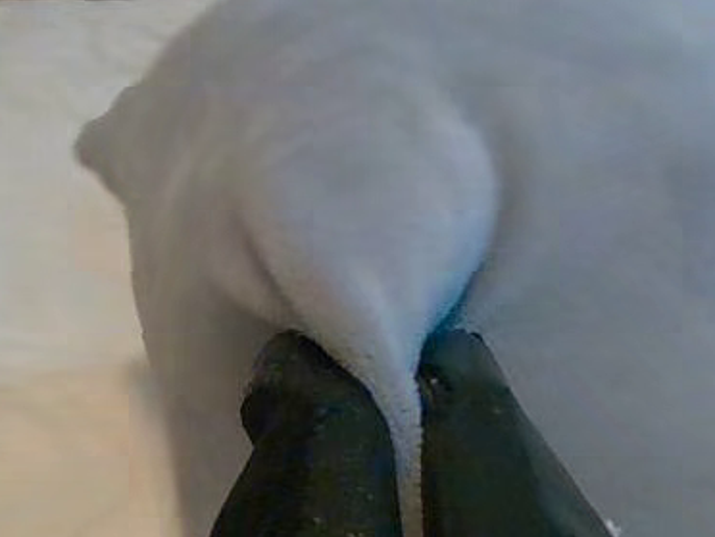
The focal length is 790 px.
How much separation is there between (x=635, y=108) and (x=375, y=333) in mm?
74

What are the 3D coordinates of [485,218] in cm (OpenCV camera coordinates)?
(1.7, -0.6, 10.4)

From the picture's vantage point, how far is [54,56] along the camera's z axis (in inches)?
32.09

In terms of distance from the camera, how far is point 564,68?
0.441ft

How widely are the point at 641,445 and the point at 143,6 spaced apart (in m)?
0.948

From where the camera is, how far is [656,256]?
112mm

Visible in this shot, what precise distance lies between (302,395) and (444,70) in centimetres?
7.2

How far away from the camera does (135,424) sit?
0.388 metres

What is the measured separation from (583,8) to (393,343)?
3.96 inches

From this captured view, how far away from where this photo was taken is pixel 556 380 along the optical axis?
10.0cm

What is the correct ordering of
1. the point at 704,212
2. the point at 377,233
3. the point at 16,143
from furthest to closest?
the point at 16,143 > the point at 704,212 > the point at 377,233

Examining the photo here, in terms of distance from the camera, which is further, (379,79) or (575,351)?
(379,79)

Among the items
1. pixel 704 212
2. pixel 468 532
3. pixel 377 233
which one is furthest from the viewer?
pixel 704 212

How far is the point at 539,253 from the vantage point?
10.8 cm

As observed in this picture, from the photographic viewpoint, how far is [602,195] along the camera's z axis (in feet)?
0.381

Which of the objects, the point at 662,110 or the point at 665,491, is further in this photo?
the point at 662,110

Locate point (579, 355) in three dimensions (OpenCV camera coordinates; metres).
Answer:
(0.029, 0.011, 0.102)

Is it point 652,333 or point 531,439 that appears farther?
point 652,333

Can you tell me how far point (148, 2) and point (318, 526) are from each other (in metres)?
0.982

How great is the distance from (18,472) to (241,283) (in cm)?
31.1

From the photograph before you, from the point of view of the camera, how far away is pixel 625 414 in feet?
0.320

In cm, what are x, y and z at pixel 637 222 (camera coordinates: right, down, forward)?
(4.0, -0.6, 11.5)

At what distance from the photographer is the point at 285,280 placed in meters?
0.087
